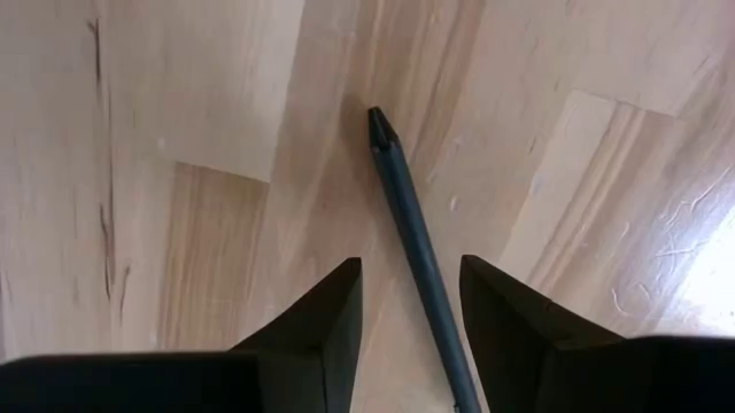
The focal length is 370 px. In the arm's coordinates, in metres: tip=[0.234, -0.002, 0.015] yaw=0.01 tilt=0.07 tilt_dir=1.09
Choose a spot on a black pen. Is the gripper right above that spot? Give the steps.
Black pen: pixel (415, 248)
Going straight down, the gripper lands at: (402, 240)
Offset right in the picture ≈ 0.005 m
Offset up in the picture ≈ -0.003 m
Picture right, in the arm's axes = (cos(yaw), sin(yaw)) = (cos(0.01), sin(0.01)) = (1.000, 0.010)
Picture up, in the arm's axes = (-sin(yaw), cos(yaw)) = (-0.010, 1.000)
Move = offset right · picture right + offset up · picture up = 0.005 · (1.000, 0.010) + (-0.003) · (-0.010, 1.000) = (0.005, -0.003) m
Goal = tip + move = (0.234, -0.002) + (0.005, -0.003) = (0.239, -0.005) m
Distance to move = √(0.005² + (-0.003)²) = 0.006 m
Lined up (within 0.02 m)? 0.006 < 0.02, so yes
